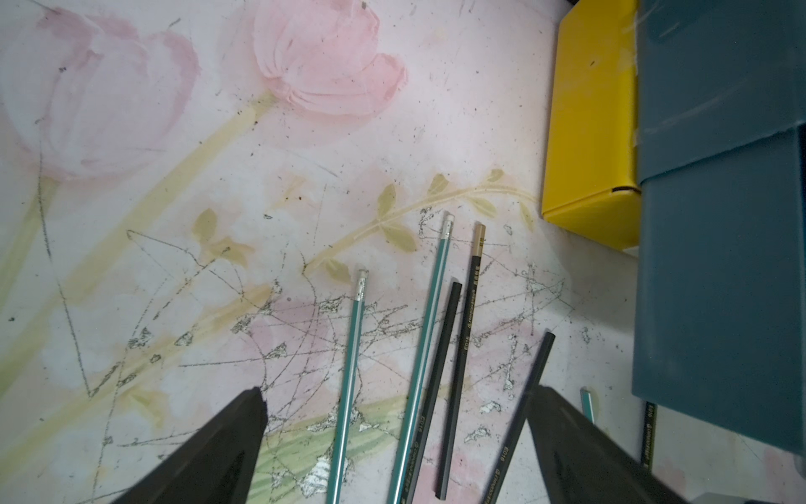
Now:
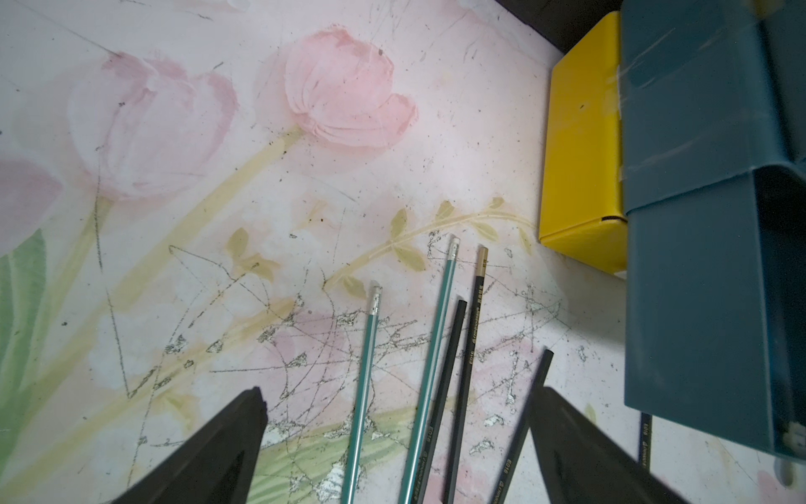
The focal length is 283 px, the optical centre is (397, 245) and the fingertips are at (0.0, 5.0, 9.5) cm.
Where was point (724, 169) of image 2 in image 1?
[762, 126]
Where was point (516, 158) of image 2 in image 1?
[518, 125]
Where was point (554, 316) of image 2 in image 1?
[556, 296]
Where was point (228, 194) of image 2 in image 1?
[192, 171]
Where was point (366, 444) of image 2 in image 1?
[353, 436]
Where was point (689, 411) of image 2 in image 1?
[704, 403]
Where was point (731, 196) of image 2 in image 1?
[768, 158]
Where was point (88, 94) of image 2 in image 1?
[21, 58]
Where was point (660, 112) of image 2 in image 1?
[685, 63]
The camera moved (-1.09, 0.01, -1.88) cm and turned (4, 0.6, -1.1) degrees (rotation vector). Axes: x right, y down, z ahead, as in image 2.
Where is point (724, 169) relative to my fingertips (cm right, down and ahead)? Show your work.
Same point in image 1: (762, 126)
Lens distortion: small
Corrected for the turn = (762, 126) rotated by (-4, -0.6, 1.1) degrees = (747, 157)
Parallax in x = 747 - 724 = 23 px
Pixels from centre = 747 - 397 = 350 px
Depth = (focal length · move right - pixels from centre · move ahead) / parallax = (283 · (-1.09) - 350 · (-1.88)) / 23 = (-308.47 - (-658)) / 23 = 349.53 / 23 = 15.2 cm
Right of the camera ≈ 17.7 cm
Down from the camera ≈ -3.8 cm
From the fingertips = (right, down, depth) - fingertips = (17.7, -3.8, 15.2) - (0.0, 5.0, 9.5) = (17.7, -8.8, 5.7) cm
Would closing now pinch that exact spot? no
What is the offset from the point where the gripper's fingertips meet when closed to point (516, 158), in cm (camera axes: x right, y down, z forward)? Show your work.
Same point in image 1: (518, 125)
Lens distortion: small
Corrected for the turn = (518, 125) rotated by (-4, -0.6, 1.1) degrees = (513, 150)
Parallax in y = 150 - 158 = -8 px, too small to triangulate
Depth by eye ≈ 28.9 cm
Right of the camera ≈ 12.2 cm
Down from the camera ≈ -8.4 cm
From the fingertips = (right, down, depth) - fingertips = (12.2, -8.4, 28.9) - (0.0, 5.0, 9.5) = (12.2, -13.4, 19.4) cm
Would closing now pinch that exact spot? no
